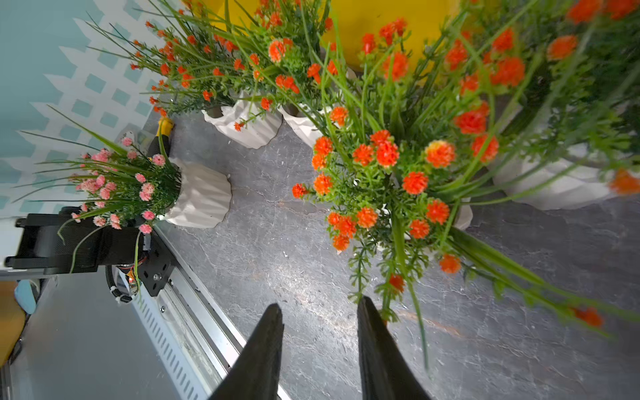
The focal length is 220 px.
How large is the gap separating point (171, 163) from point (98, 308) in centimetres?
38.8

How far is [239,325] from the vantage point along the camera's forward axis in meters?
0.30

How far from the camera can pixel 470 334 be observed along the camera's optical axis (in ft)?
0.65

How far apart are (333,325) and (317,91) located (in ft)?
0.74

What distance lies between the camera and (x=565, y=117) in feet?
0.33

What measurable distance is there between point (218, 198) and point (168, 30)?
0.20 m

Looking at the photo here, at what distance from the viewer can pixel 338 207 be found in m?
0.11

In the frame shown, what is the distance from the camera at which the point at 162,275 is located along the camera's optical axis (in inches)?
14.99

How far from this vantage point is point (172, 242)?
402mm

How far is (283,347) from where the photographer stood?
0.27 m

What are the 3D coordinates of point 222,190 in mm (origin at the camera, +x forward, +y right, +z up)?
(345, -142, 5)

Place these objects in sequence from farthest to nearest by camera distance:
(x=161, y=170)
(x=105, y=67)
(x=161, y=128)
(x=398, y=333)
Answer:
(x=105, y=67) > (x=161, y=128) > (x=161, y=170) > (x=398, y=333)

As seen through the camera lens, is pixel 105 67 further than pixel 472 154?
Yes

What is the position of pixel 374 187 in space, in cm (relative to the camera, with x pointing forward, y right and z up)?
(10.4, 2.8, 0.3)

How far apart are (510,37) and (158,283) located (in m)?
0.49

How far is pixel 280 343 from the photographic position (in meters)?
0.09

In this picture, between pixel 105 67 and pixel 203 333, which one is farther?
pixel 105 67

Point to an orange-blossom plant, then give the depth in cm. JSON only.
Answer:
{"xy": [387, 172], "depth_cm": 10.0}
